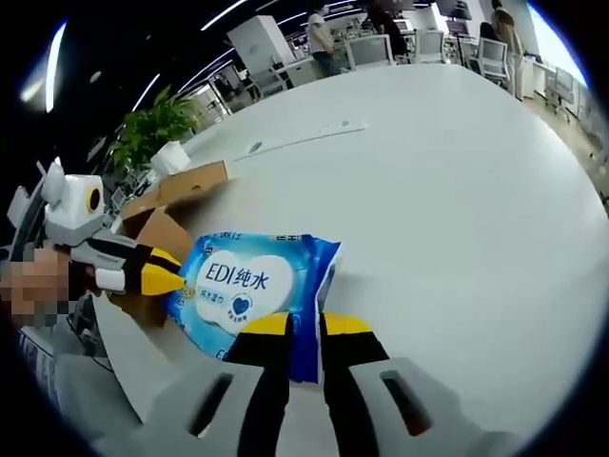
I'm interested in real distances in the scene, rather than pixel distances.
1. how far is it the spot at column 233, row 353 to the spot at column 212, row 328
About 3.7 inches, straight-line.
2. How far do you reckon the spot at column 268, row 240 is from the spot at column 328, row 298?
Approximately 2.8 inches.
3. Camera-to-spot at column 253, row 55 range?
The depth is 144.6 inches.
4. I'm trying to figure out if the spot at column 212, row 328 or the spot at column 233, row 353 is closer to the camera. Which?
The spot at column 233, row 353, by the look of it.
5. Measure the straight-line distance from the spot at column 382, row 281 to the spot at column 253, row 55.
I'd say 228.7 inches.
